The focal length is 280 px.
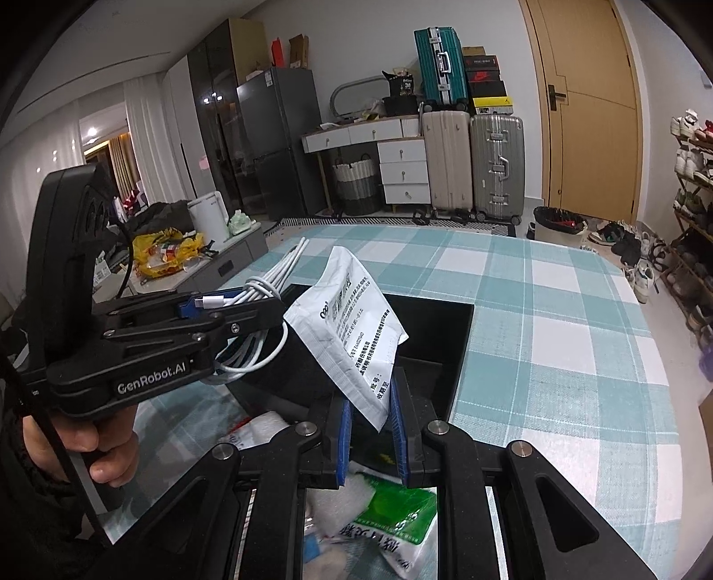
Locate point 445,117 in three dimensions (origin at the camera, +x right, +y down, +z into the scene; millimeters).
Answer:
(487, -1215, 1383)

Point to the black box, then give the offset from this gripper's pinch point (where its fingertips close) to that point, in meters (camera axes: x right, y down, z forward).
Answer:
(449, 338), offset (0.070, -0.010, 0.104)

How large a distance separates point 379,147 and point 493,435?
6.361 ft

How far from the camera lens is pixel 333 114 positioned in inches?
79.53

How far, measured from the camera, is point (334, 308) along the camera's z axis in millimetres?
103

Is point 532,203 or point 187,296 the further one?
point 532,203

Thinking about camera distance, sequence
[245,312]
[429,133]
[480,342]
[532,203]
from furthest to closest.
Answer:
[532,203], [429,133], [480,342], [245,312]

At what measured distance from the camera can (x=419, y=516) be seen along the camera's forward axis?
0.465 ft

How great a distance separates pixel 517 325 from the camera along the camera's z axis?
286mm

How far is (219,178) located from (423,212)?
2.49 metres

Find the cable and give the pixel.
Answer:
[267, 285]

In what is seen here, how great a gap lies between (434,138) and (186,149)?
10.086 ft

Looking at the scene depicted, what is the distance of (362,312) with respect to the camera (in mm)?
121

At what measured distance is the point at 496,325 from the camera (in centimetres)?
29.2

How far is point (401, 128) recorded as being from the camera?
5.142 feet

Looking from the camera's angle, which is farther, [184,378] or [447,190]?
[447,190]

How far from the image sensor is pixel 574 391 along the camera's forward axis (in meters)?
0.20

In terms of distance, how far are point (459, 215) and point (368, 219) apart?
67.7 cm

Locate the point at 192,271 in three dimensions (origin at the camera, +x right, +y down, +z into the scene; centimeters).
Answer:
(-67.2, -14.1, 87.9)
